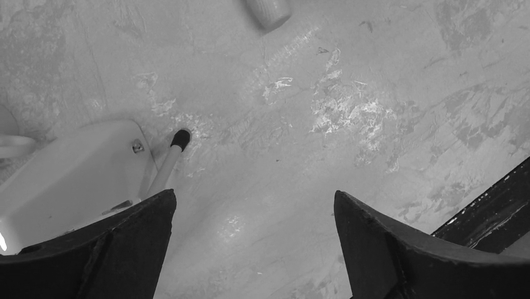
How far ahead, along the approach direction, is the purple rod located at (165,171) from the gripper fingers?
4.2 in

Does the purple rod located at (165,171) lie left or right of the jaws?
left

